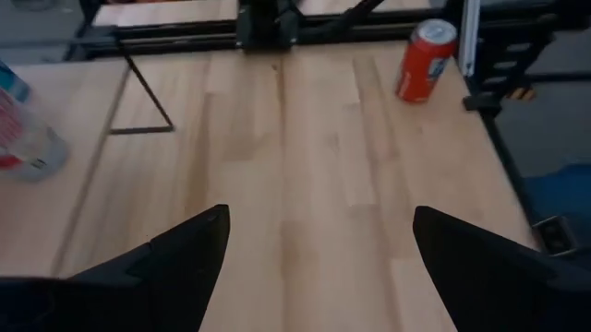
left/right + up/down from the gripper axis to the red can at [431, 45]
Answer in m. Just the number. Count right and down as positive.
(0.178, -0.076)
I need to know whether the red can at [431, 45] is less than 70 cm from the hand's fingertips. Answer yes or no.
yes
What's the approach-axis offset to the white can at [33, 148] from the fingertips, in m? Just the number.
0.164
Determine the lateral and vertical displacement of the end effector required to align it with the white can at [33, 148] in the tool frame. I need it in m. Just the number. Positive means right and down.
(-0.253, 0.020)
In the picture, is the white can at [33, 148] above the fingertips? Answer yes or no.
yes
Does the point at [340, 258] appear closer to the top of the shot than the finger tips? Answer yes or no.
no
